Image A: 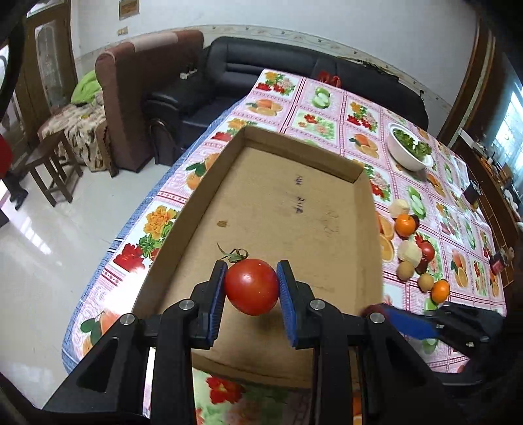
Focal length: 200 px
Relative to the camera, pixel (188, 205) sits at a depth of 194 mm.
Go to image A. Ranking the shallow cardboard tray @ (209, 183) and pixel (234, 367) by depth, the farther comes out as the shallow cardboard tray @ (209, 183).
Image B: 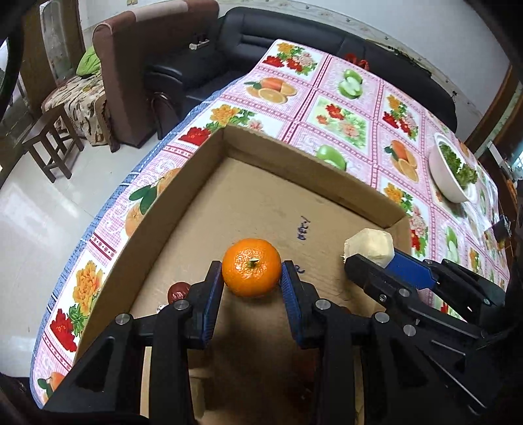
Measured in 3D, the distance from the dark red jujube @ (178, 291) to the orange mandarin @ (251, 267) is 54 mm.
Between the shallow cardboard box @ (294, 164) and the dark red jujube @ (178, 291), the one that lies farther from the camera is the shallow cardboard box.
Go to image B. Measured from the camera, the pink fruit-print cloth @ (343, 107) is 285 mm away.
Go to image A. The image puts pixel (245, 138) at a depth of 306 mm.
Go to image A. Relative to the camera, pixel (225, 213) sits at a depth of 234 mm.
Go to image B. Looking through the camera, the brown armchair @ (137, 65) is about 745 mm away.
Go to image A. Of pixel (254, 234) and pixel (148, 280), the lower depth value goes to pixel (148, 280).
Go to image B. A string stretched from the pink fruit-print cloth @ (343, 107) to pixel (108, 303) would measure 397 mm.
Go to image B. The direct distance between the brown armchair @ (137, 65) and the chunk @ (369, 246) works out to 1268 mm.
